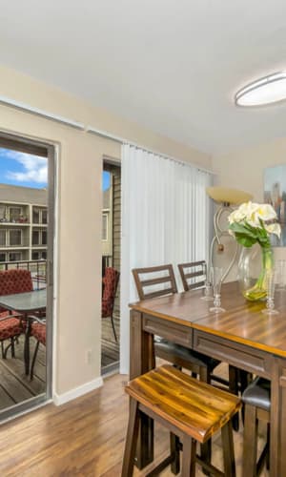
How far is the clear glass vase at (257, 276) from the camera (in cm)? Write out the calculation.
Edge pixels: (258, 244), (248, 300)
True size ≈ 37.8 cm
Apparent size = √((258 − 248)² + (300 − 244)²) = 57 px
Focal length ≈ 270 px
Depth = focal length × true size ÷ apparent size = 270 × 37.8 ÷ 57 = 179.1 cm
